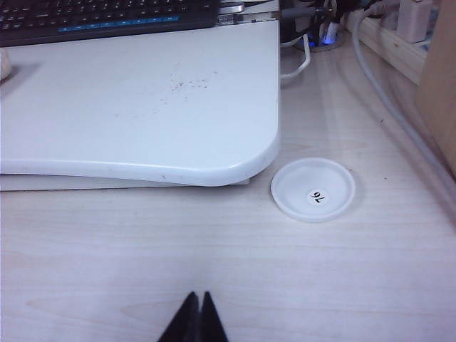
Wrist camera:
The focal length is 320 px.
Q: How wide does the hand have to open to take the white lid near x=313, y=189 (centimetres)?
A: 7 cm
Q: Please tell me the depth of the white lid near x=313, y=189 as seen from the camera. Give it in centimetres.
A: 28 cm
